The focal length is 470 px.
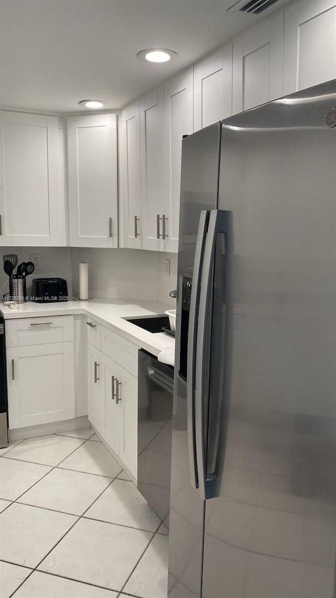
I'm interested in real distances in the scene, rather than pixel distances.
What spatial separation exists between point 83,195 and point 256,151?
255 centimetres

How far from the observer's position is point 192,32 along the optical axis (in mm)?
2018

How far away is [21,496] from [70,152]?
2.33 meters

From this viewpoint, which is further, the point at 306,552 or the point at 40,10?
the point at 40,10

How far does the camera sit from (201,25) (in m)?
1.95

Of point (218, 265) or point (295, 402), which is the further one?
point (218, 265)

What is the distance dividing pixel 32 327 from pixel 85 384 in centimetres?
58

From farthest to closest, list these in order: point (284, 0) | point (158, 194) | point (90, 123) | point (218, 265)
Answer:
point (90, 123) > point (158, 194) > point (284, 0) > point (218, 265)

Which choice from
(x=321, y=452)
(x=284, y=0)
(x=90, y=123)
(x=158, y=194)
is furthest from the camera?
(x=90, y=123)

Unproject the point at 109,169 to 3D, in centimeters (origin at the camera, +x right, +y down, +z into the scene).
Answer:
(-42, -93, 339)

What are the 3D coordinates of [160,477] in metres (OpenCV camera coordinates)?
(-0.04, 0.83, 2.16)

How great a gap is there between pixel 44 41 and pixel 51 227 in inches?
60.9

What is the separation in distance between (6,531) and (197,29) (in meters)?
2.49

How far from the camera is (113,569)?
205cm

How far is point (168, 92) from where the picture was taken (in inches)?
103

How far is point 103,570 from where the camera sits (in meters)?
2.05

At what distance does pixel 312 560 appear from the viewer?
97 cm

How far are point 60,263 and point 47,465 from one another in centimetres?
166

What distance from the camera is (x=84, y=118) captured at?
3365 millimetres

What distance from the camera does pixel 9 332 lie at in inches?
125

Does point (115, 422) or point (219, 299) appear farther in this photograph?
point (115, 422)

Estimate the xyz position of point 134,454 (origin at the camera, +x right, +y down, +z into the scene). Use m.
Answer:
(-0.18, 0.83, 2.51)

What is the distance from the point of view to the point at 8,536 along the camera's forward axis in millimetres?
2266
